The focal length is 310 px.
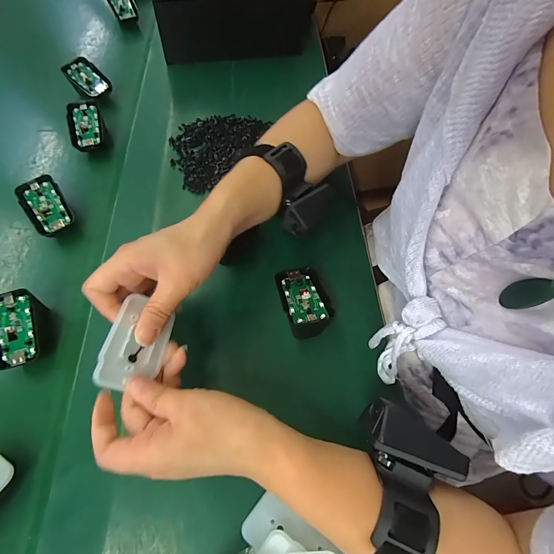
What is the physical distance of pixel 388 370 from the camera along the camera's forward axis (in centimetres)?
26.4

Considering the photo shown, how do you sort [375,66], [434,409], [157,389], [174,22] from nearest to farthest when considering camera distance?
1. [157,389]
2. [375,66]
3. [434,409]
4. [174,22]

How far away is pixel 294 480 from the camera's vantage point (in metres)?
0.187

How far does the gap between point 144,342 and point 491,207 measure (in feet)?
0.781

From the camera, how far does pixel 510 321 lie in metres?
0.184

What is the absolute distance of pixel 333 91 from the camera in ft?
1.010

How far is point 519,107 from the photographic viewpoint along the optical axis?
180 millimetres

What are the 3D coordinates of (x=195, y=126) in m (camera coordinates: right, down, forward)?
(-0.117, -0.208, 0.436)

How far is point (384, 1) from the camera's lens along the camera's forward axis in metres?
0.803

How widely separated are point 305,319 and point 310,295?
29 millimetres

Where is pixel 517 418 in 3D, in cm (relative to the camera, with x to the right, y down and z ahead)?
(14.0, 8.4, 19.4)

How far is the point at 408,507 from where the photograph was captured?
18.9 cm

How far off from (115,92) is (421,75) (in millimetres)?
472

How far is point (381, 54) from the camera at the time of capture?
0.850 feet

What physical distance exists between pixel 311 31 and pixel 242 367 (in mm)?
637

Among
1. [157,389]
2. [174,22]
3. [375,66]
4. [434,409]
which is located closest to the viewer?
[157,389]

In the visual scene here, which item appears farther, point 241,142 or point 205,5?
point 205,5

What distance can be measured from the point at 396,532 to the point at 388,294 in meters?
0.205

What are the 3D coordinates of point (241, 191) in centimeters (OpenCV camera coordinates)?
(-3.2, -7.3, 26.9)

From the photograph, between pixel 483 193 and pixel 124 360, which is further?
pixel 124 360

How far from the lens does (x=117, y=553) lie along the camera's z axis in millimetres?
216

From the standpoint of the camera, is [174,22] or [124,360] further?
[174,22]

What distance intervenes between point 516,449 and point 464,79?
8.37 inches
